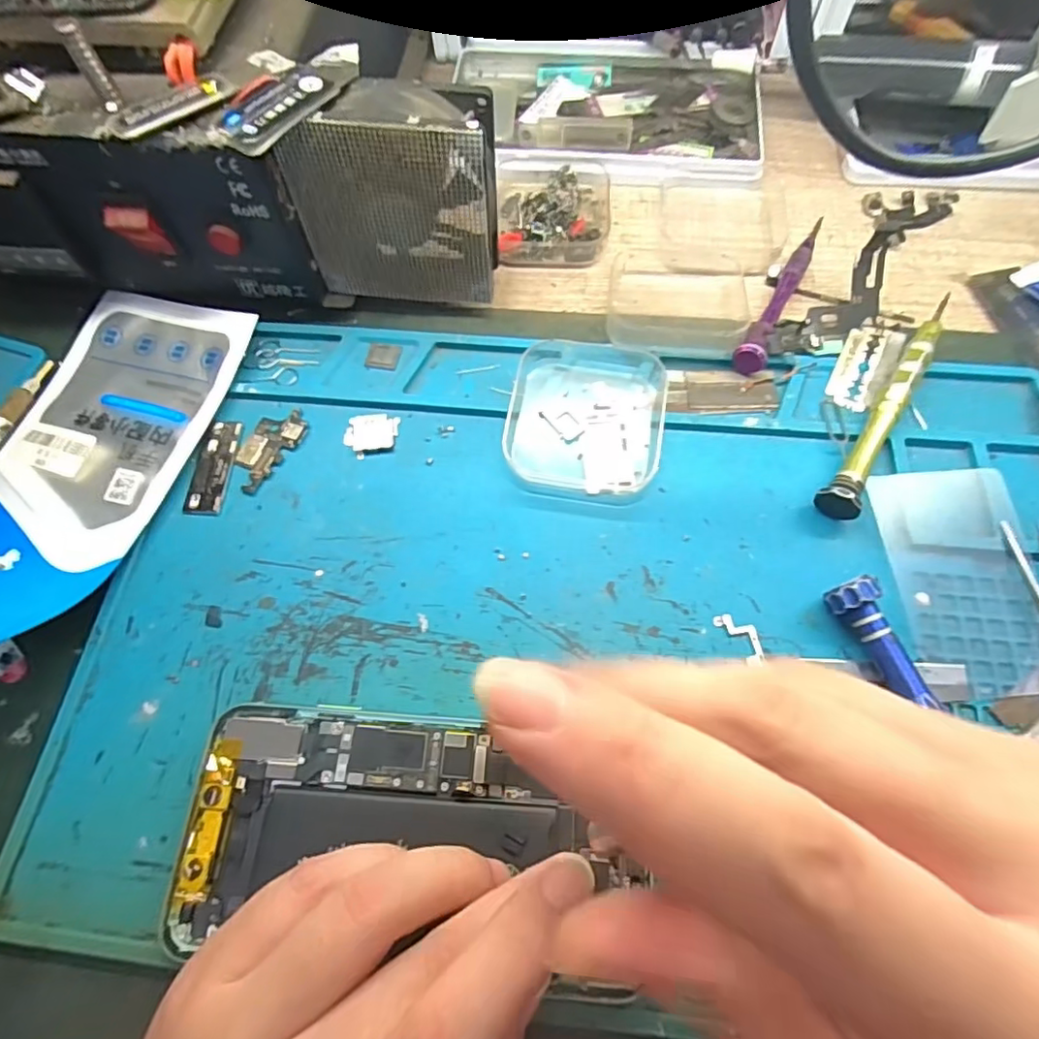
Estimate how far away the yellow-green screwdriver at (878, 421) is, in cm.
24.4
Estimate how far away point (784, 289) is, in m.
0.266
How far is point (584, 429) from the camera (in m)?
0.237
